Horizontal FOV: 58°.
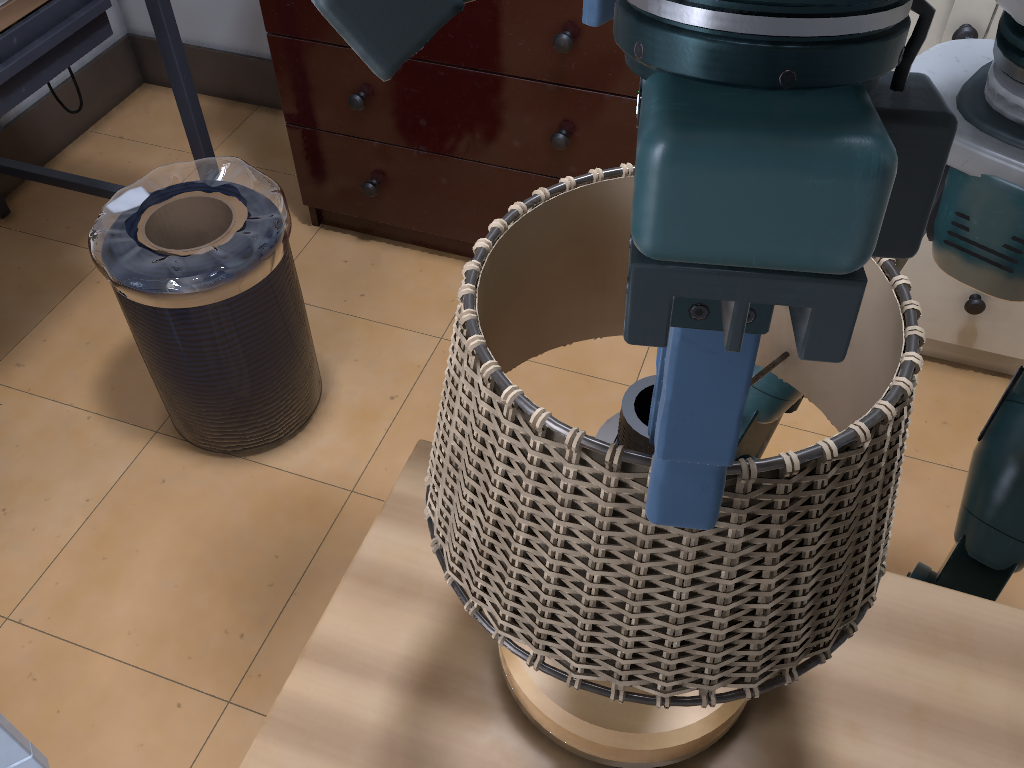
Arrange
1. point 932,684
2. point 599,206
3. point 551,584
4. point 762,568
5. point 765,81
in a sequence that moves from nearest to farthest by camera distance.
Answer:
point 765,81 → point 762,568 → point 551,584 → point 599,206 → point 932,684

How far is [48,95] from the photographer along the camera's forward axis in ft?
7.292

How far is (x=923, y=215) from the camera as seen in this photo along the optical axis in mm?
211

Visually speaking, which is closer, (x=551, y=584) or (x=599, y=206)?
(x=551, y=584)

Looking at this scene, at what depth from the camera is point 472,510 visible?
35.2 cm

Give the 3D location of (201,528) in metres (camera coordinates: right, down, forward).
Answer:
(-0.523, 0.243, 1.542)

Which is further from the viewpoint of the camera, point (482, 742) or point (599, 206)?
point (482, 742)

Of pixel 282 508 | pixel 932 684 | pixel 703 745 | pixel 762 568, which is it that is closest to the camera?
pixel 762 568

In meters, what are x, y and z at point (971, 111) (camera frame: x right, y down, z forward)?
(0.387, -0.230, 0.772)

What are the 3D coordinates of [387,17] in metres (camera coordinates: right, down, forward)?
(-0.025, -0.074, 0.186)

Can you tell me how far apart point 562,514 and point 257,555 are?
1.286 metres

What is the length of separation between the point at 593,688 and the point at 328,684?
0.219 m

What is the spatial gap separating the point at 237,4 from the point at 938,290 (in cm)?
174.1

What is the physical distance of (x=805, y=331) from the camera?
0.619 feet

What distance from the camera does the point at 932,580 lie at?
2.959ft

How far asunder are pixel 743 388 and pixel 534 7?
142.4 cm

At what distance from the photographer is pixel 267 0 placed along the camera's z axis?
1.682 metres

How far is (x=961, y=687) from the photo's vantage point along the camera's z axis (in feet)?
1.694

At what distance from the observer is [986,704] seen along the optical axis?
51.0 centimetres

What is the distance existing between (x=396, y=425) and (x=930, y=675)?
1.257 meters

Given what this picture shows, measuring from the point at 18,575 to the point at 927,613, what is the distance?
4.647 ft

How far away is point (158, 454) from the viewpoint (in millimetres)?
1649

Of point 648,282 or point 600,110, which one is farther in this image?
point 600,110
